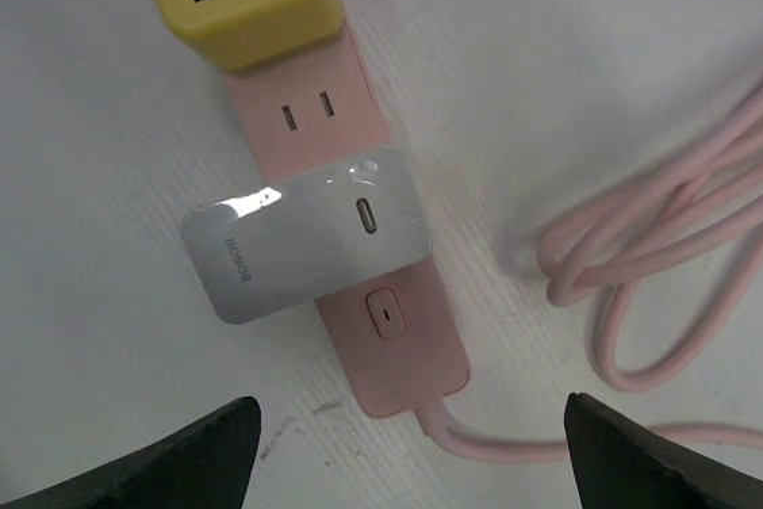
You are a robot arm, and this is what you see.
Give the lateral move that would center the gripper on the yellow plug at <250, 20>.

3.6 cm to the left

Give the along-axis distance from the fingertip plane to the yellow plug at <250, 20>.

5.4 cm

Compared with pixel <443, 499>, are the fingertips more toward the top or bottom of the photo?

top

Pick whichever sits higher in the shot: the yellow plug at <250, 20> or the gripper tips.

the yellow plug at <250, 20>

